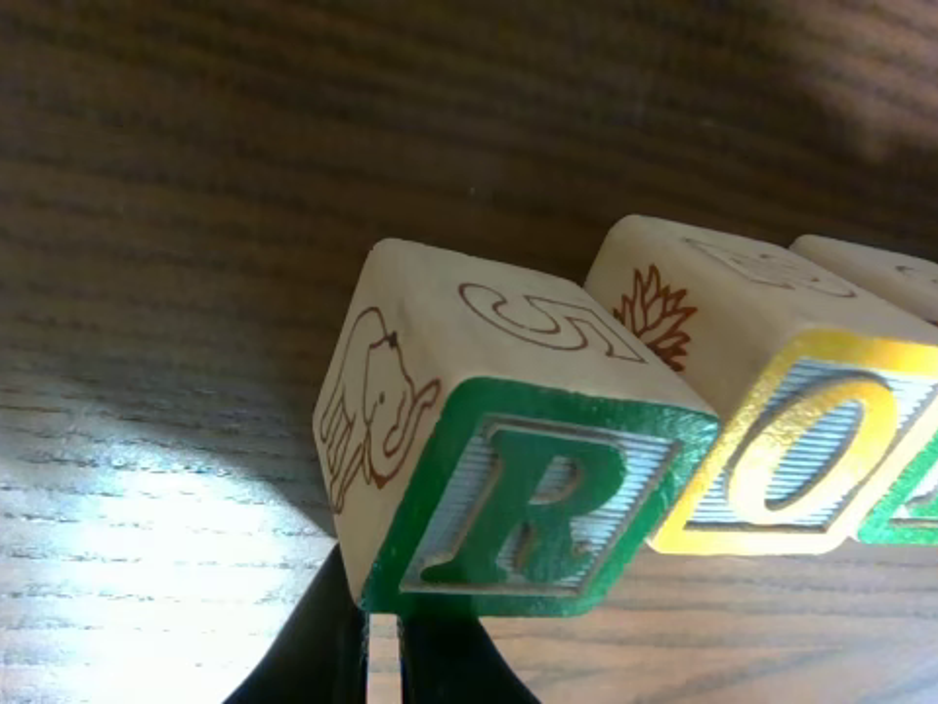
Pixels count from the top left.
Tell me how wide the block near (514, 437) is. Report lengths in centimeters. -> Approx. 4.2 centimeters.
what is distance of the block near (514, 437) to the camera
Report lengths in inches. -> Approx. 2.2 inches.
